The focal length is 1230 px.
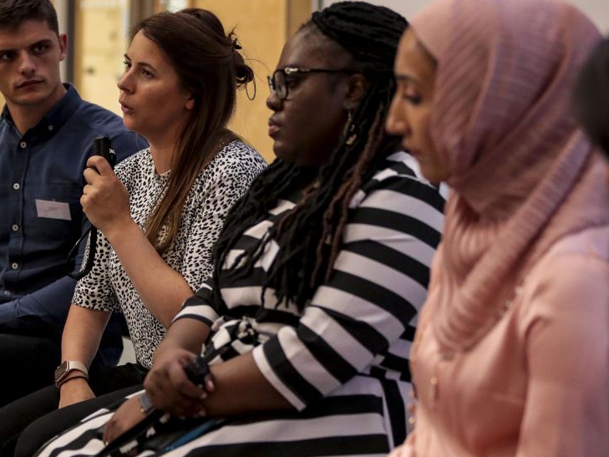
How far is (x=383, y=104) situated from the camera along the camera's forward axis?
7.30ft

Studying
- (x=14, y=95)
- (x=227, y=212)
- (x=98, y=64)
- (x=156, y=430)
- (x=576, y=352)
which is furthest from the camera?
(x=98, y=64)

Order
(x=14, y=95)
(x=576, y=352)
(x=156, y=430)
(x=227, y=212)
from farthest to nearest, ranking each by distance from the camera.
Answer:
(x=14, y=95)
(x=227, y=212)
(x=156, y=430)
(x=576, y=352)

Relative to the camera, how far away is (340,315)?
204 cm

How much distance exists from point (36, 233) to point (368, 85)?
4.39 feet

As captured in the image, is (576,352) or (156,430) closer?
(576,352)

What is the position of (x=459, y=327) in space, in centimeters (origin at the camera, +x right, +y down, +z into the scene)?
(20, 13, 157)

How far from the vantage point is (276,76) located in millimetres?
2308

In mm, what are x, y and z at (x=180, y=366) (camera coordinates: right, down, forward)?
(-216, 239, 2136)

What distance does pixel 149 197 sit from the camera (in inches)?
114

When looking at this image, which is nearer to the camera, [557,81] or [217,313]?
[557,81]

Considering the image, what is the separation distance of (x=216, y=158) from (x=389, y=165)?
0.74 metres

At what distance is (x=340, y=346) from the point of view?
203cm

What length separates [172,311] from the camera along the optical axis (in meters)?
2.62

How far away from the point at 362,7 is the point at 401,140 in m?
0.29

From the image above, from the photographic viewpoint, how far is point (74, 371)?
285 cm

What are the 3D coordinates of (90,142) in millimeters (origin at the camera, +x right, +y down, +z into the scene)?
(-573, -230, 3325)

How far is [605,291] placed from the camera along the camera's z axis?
4.69ft

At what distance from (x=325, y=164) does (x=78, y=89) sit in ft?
24.4

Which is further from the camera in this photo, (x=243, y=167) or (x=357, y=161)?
(x=243, y=167)

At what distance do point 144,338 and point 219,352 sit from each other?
0.62 meters

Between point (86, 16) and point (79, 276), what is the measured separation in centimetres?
678
